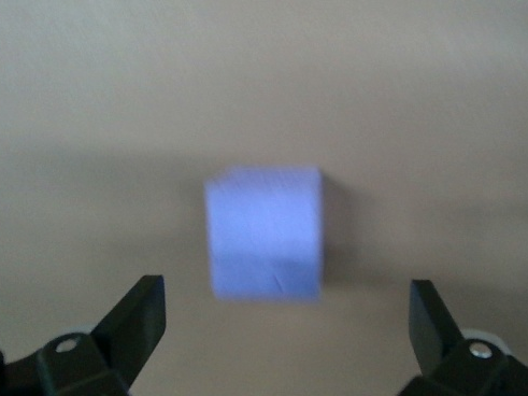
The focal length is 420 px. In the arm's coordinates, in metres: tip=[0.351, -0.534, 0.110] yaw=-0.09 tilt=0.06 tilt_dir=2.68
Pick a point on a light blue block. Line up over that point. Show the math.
Light blue block: at (264, 210)
Going straight down, the gripper lands at: (300, 252)
Offset right in the picture ~ -0.019 m
Offset up in the picture ~ 0.022 m
Picture right, in the arm's axes = (cos(yaw), sin(yaw)) = (cos(-0.09), sin(-0.09)) = (0.996, -0.090)
Picture up, in the arm's axes = (-sin(yaw), cos(yaw)) = (0.090, 0.996)
Move = offset right * picture right + offset up * picture up = -0.019 * (0.996, -0.090) + 0.022 * (0.090, 0.996) = (-0.017, 0.024) m
New position = tip + move = (0.351, -0.534) + (-0.017, 0.024) = (0.334, -0.510) m
Length of the move = sqrt((-0.017)**2 + 0.024**2) = 0.029 m
Already lined up (within 0.02 m)? 0.029 >= 0.02, so no
